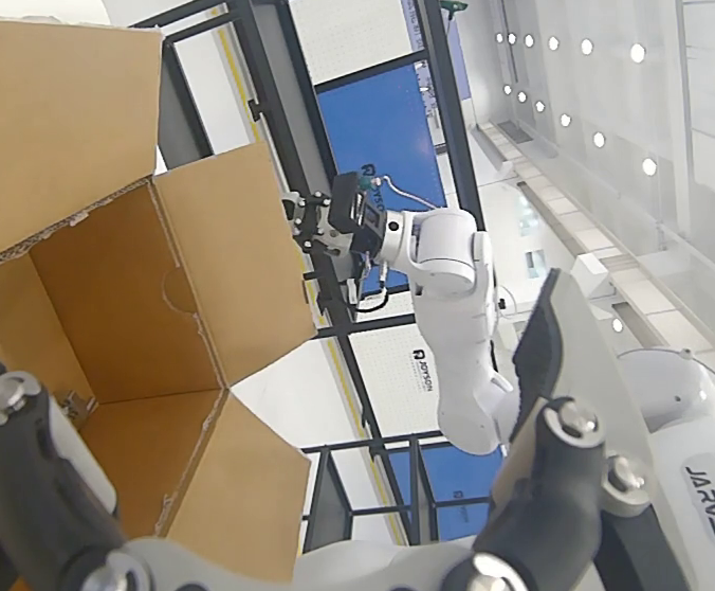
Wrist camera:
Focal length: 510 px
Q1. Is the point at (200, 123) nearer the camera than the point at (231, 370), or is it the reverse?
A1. point at (231, 370)

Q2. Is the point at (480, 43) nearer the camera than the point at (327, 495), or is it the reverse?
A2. point at (327, 495)

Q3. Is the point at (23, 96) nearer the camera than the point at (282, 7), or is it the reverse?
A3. point at (23, 96)

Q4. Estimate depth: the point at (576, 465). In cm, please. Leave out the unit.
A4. 8.0

